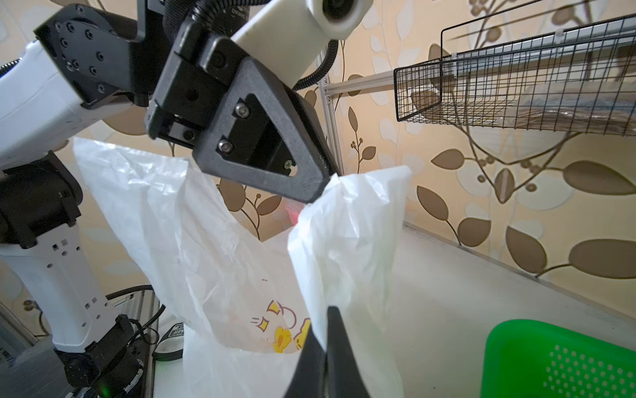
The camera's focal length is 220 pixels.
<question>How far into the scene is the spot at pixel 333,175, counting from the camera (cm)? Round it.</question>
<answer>I'd estimate 10 cm.</answer>
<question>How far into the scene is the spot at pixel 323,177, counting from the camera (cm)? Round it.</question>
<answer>It's 10 cm away.</answer>
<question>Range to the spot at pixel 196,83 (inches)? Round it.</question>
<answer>The depth is 5 in.</answer>
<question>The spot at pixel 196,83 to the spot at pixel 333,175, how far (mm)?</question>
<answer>My estimate is 96 mm.</answer>
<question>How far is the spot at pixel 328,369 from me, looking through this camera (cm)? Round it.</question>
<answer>6 cm.</answer>
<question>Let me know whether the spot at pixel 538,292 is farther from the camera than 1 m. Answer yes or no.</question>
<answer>No</answer>
